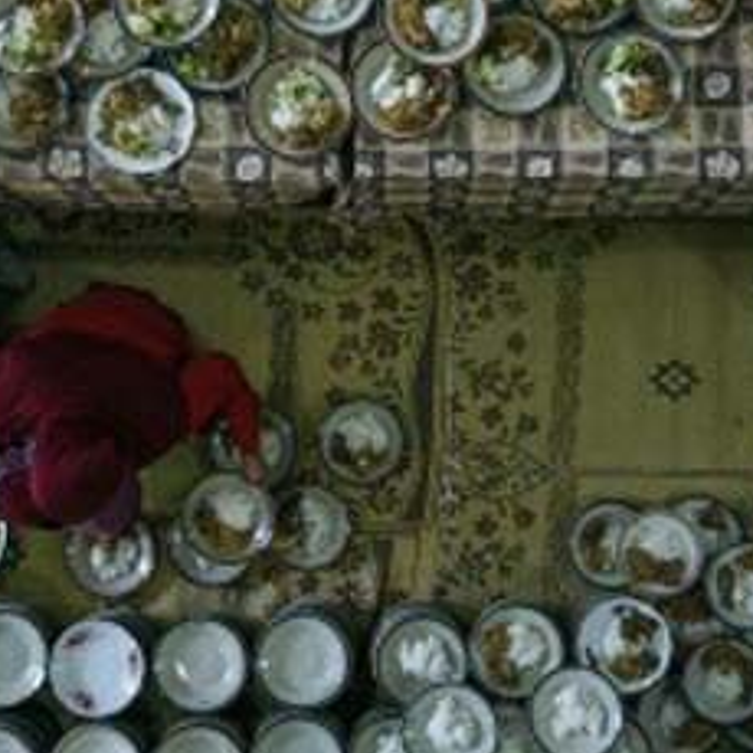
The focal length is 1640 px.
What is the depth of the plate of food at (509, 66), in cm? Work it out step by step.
Edges: (462, 68), (569, 68)
Actual span ≈ 23.4 cm
Span in the image = 569 - 462 = 107 px
Distance = focal length · actual span / span in the image = 1640 · 23.4 / 107 = 358.7 cm
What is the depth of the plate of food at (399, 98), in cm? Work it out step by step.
Edges: (352, 92), (459, 92)
Actual span ≈ 23.2 cm
Span in the image = 459 - 352 = 107 px
Distance = focal length · actual span / span in the image = 1640 · 23.2 / 107 = 355.6 cm
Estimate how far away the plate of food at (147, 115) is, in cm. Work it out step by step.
Edges: (82, 121), (199, 121)
Actual span ≈ 25.2 cm
Span in the image = 199 - 82 = 117 px
Distance = focal length · actual span / span in the image = 1640 · 25.2 / 117 = 353.2 cm
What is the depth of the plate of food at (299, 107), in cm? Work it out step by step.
Edges: (246, 109), (353, 109)
Actual span ≈ 23.3 cm
Span in the image = 353 - 246 = 107 px
Distance = focal length · actual span / span in the image = 1640 · 23.3 / 107 = 357.1 cm
